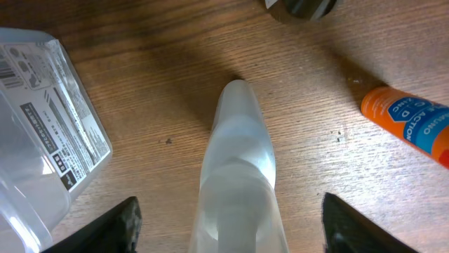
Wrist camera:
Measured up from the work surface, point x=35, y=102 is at 5.3 cm.
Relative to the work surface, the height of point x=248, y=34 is 0.0 cm.
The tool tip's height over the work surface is 9.9 cm.
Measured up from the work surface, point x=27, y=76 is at 4.9 cm.
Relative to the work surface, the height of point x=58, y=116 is 4.2 cm.
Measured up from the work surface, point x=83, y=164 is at 4.3 cm.
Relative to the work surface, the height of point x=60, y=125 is 4.5 cm.
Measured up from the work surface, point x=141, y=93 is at 0.0 cm.
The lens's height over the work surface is 17.4 cm.
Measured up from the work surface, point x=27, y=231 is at 9.7 cm.
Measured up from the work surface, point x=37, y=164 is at 7.4 cm.
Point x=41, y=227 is 9.1 cm above the work surface.
